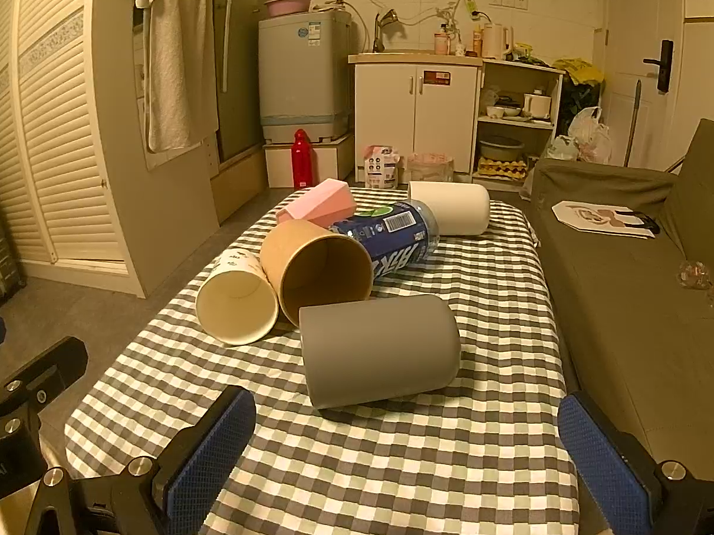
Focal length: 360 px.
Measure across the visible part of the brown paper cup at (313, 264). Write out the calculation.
True span: about 8.1 cm
Opposite edges: (270, 280), (362, 246)
Apparent span = sqrt((362 - 270)^2 + (280 - 246)^2) = 98 px
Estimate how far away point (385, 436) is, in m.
0.226
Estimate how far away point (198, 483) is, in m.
0.066
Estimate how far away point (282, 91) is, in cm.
177.2
